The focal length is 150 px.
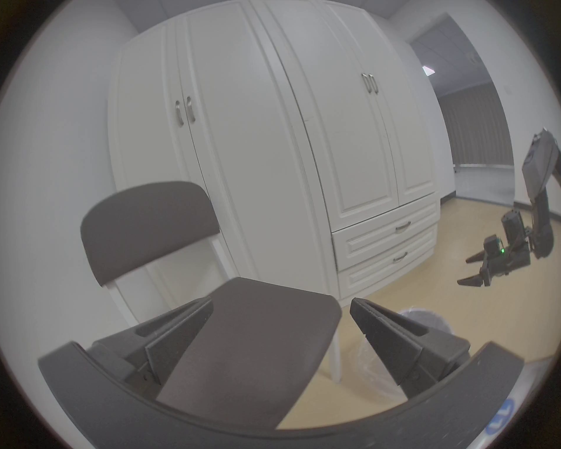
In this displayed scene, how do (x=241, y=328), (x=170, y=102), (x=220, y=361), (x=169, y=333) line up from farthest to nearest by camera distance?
1. (x=170, y=102)
2. (x=241, y=328)
3. (x=220, y=361)
4. (x=169, y=333)

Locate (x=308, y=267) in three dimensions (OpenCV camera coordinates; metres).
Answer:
(0.116, 0.179, 0.617)

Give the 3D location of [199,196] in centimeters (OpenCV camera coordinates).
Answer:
(-25.7, -9.0, 44.3)

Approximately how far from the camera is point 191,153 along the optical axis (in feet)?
1.501

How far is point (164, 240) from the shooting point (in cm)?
34.2

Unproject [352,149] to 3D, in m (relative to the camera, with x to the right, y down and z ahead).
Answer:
(0.288, -0.302, 0.539)

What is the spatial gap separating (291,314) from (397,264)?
0.766 meters

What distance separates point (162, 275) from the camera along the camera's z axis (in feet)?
1.717

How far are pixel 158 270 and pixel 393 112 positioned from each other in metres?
1.287

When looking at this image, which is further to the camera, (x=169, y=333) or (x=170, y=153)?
(x=170, y=153)

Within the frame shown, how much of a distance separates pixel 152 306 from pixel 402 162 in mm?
1538

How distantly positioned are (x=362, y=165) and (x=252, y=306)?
63.5 centimetres

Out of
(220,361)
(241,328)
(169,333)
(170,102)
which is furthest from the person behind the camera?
(170,102)

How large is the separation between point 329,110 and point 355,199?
370 mm

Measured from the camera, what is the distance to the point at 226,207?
0.517 meters

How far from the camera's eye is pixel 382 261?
26.79 inches

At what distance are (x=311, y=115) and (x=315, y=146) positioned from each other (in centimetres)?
12.0

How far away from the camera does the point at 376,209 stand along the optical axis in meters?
0.607

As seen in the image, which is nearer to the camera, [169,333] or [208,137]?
[169,333]

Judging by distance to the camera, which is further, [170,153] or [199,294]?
[199,294]

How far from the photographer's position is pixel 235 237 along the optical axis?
545mm

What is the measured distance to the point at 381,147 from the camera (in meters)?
0.556

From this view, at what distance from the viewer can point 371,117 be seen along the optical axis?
52.1 cm
